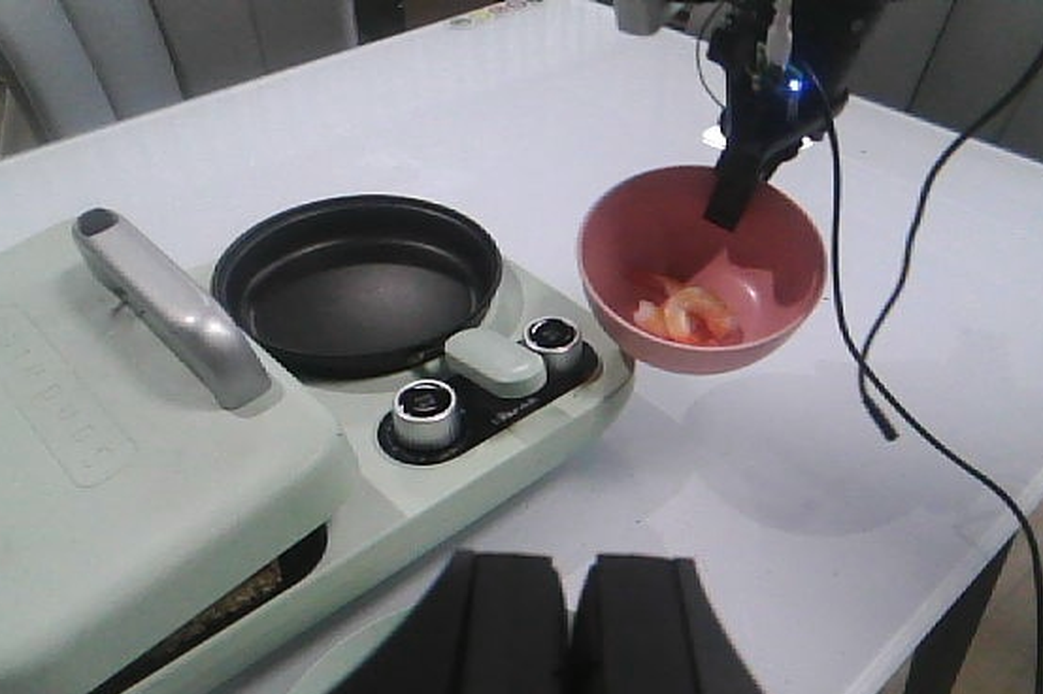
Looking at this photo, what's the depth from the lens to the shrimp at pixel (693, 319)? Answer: About 20.7 in
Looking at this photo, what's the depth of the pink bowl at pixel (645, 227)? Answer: About 21.1 in
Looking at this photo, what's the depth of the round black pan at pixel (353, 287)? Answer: About 22.7 in
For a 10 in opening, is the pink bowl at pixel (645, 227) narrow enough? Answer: Yes
